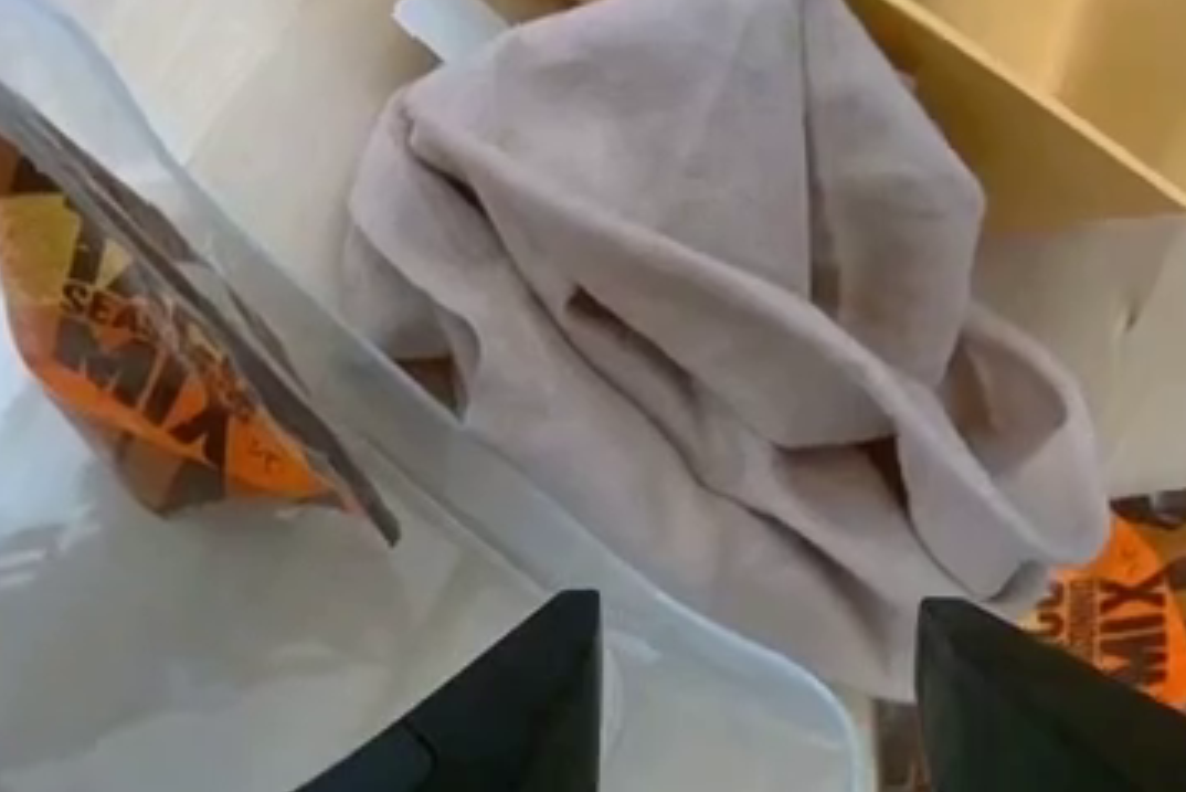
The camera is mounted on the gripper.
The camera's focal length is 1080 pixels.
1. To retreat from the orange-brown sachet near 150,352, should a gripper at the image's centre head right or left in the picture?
right
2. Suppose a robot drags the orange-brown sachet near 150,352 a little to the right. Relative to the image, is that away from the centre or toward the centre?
toward the centre
